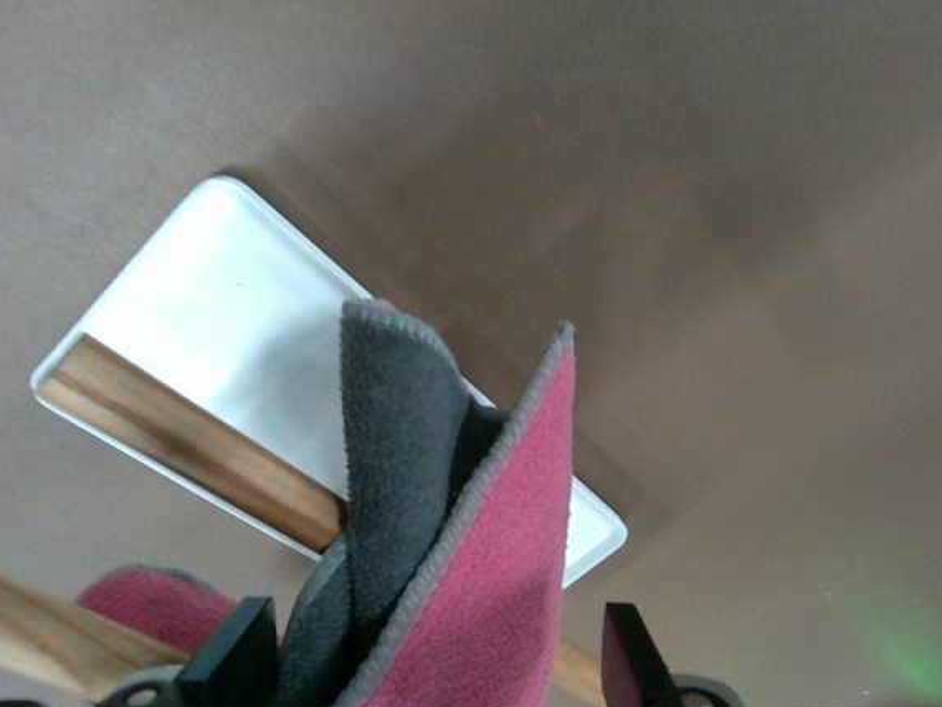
side-to-side offset of the chopsticks at pixel <194, 446> from fingertips
Reply in plain English.
Answer:
Just about 0.049 metres to the left.
Determine the vertical component, in the gripper camera image, of the chopsticks at pixel <194, 446>'s offset from the gripper's pointing line. Reply in plain English.
Answer:
0.056 metres up relative to the gripper axis.
need to line up on the cloth at pixel <458, 545>, how much each way
Reply in plain English.
Answer:
The move is 0.006 metres to the right and 0.033 metres up.
